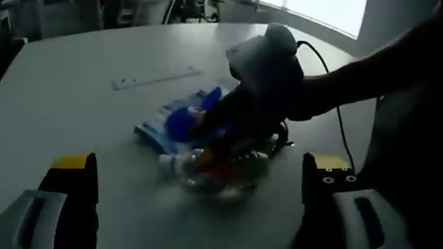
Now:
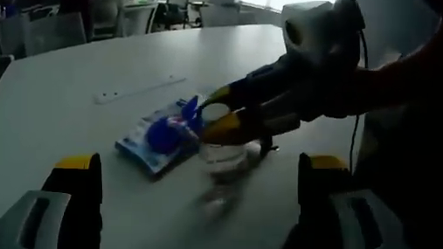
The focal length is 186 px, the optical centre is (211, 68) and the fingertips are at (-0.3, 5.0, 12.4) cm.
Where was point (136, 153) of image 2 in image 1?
[156, 139]
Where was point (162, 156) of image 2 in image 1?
[181, 144]
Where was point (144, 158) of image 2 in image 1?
[163, 145]
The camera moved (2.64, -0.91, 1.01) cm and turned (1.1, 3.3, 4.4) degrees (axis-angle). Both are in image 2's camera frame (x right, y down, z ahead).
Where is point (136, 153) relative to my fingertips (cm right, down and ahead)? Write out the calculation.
Match in image 1: (156, 139)
Lens distortion: too large to triangulate
Estimated depth ≈ 30.8 cm
Right of the camera ≈ -14.2 cm
Down from the camera ≈ 16.2 cm
Offset = (right, down, depth) − fingertips = (-14.2, 16.2, 30.8) − (-0.3, 5.0, 12.4) = (-13.9, 11.2, 18.4) cm
Between the fingers? no
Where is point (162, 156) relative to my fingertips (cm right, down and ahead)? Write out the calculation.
Match in image 1: (181, 144)
Lens distortion: too large to triangulate
Estimated depth ≈ 31.1 cm
Right of the camera ≈ -9.0 cm
Down from the camera ≈ 16.5 cm
Offset = (right, down, depth) − fingertips = (-9.0, 16.5, 31.1) − (-0.3, 5.0, 12.4) = (-8.7, 11.5, 18.7) cm
Between the fingers? no
